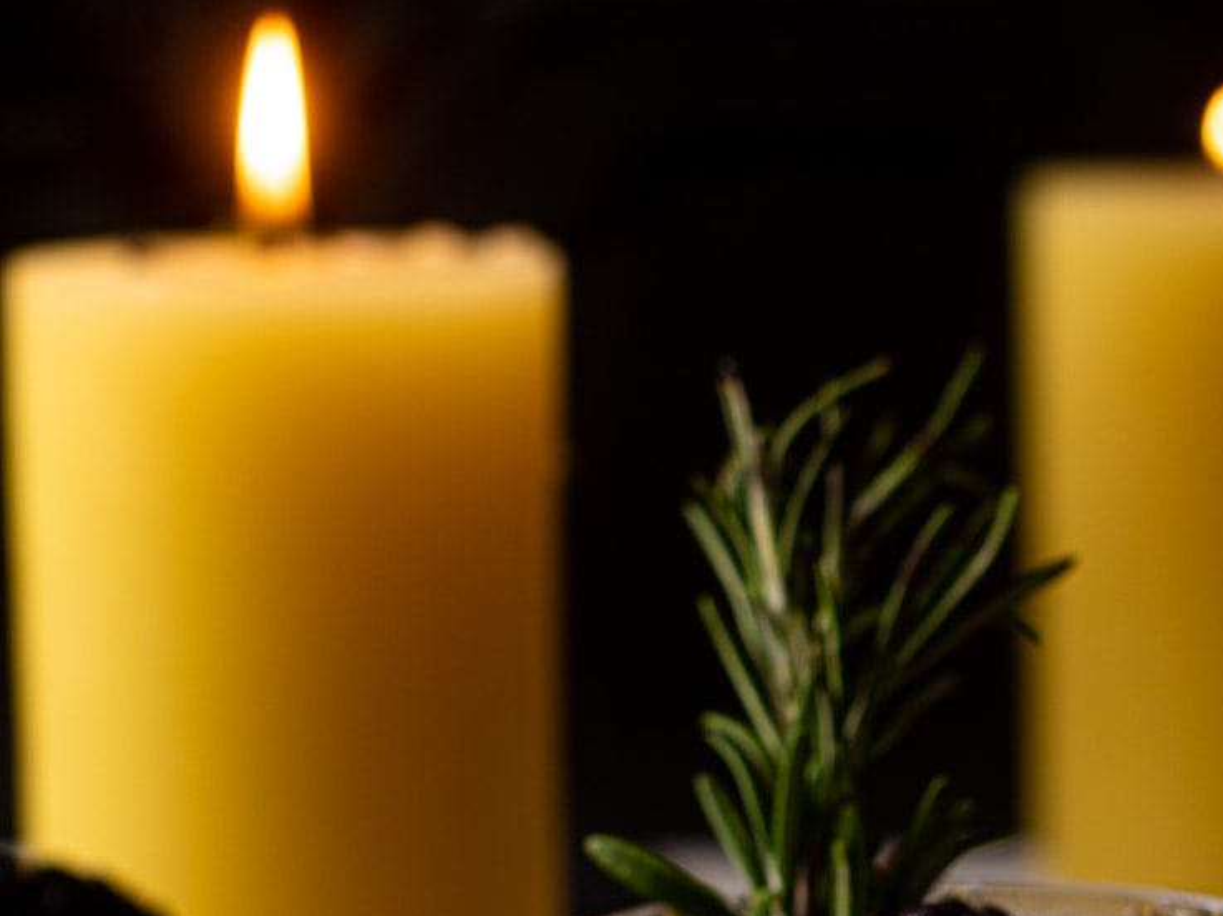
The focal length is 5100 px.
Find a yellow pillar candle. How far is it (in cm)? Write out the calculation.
Position in the image: (1159, 511)
Edge pixels: (1165, 881), (1213, 105)
Size in the image = √((1213 − 1165)² + (881 − 105)²) = 777 px
Real size ≈ 12.3 cm
Depth = focal length × real size / size in the image = 5100 × 12.3 / 777 = 80.7 cm
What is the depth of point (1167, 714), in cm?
81.3
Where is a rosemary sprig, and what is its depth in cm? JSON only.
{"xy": [832, 662], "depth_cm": 55.3}
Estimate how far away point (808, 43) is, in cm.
95.5
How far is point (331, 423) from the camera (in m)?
0.675
